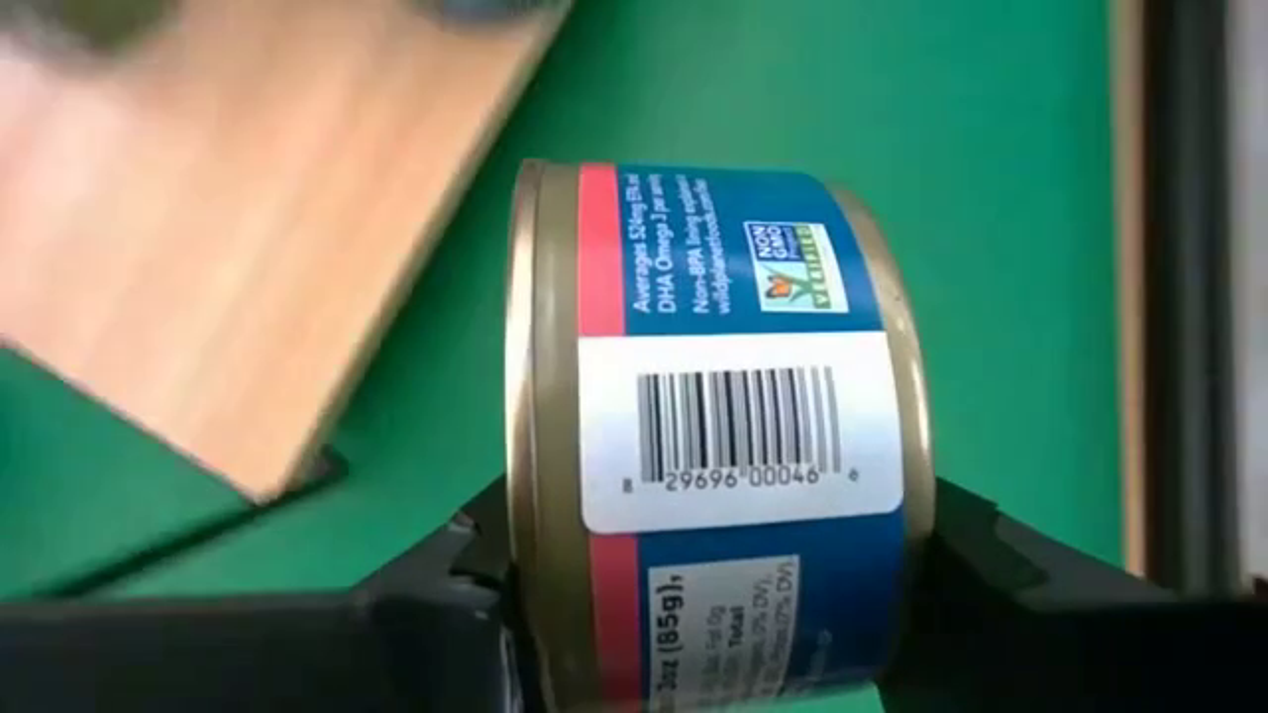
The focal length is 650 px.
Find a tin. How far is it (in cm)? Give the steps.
Position in the image: (724, 504)
Endpoints: (508, 435), (930, 435)
Size in the image = 930 - 508 = 422 px
True size ≈ 4.5 cm
Depth = focal length * true size / size in the image = 650 * 4.5 / 422 = 6.9 cm
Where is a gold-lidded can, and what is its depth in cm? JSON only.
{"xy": [557, 541], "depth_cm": 6.5}
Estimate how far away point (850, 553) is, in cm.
6.9
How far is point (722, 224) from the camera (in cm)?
7.7
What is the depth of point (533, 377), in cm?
6.7
